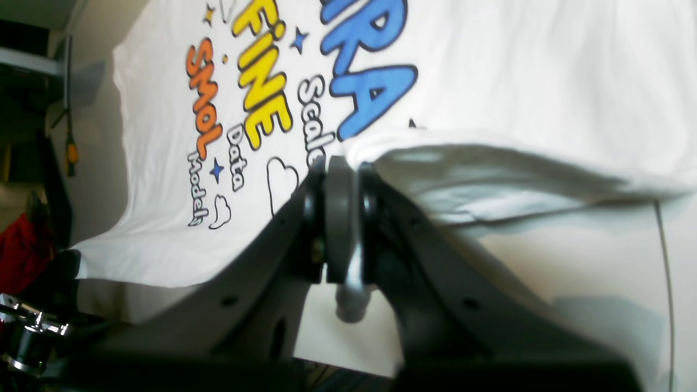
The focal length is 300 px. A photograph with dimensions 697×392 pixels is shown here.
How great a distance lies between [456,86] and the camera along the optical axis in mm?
196

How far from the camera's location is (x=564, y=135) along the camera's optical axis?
6.34 inches

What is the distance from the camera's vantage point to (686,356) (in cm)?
13.9

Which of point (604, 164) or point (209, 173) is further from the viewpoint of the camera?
point (209, 173)

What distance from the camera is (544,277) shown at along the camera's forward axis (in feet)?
0.558

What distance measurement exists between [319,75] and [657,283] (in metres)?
0.262

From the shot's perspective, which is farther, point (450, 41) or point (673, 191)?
point (450, 41)

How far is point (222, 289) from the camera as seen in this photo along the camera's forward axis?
0.062 m

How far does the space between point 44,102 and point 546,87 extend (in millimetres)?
1483

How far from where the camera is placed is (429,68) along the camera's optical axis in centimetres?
20.7

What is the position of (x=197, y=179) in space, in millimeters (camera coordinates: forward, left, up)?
(400, 203, 23)

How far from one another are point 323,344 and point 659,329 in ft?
0.758

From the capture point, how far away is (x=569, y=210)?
0.159m

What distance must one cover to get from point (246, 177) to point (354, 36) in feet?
0.615

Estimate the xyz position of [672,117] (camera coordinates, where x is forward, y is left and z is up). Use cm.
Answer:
(13.6, -15.0, 3.7)

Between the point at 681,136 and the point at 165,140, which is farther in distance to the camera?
the point at 165,140

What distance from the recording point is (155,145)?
0.480 meters
